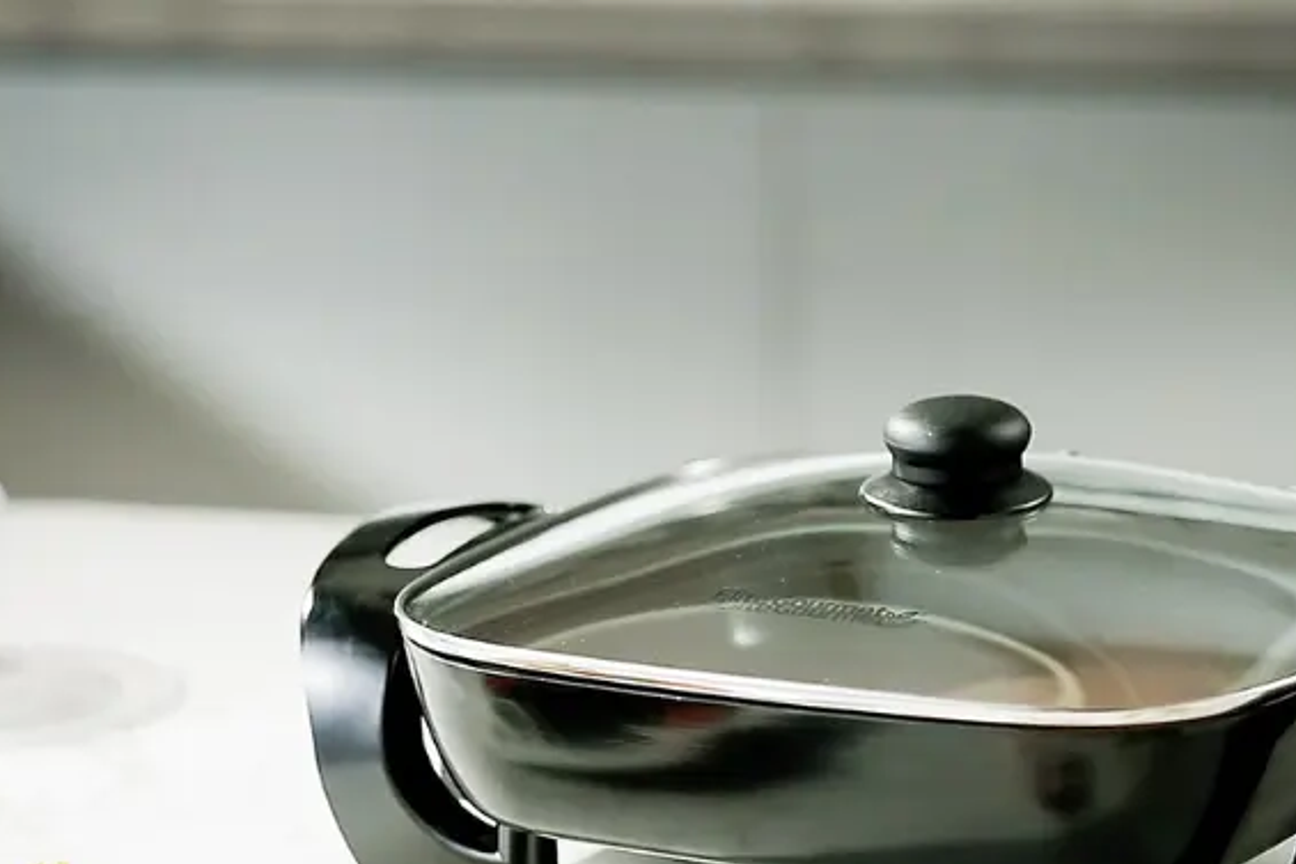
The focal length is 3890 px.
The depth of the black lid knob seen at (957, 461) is 129 cm.
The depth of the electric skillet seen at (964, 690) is 117 cm.
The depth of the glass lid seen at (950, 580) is 124 cm.
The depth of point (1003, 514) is 130 cm.
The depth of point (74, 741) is 153 cm.
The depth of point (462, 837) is 130 cm.
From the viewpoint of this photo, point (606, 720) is 121 cm away.
